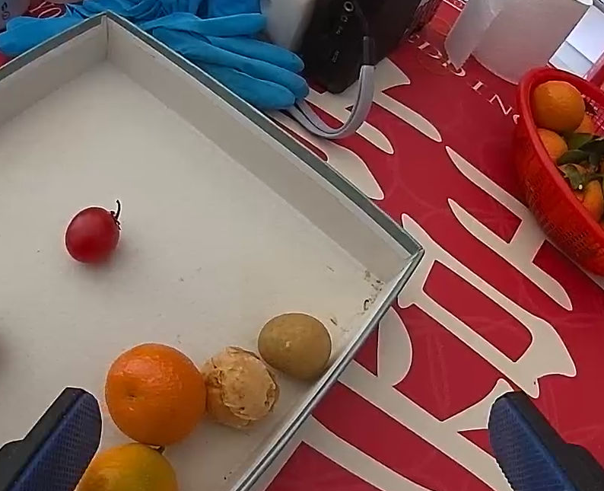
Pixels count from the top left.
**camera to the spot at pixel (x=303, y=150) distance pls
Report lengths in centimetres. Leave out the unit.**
19.8

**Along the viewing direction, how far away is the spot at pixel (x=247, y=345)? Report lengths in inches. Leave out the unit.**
7.2

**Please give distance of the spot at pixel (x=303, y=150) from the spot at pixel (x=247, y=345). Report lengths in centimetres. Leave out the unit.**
8.5

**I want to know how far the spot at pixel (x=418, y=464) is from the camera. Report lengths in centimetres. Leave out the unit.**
17.9

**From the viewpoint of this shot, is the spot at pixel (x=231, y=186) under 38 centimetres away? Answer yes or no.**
yes

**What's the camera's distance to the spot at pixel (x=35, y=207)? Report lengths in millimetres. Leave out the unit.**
185

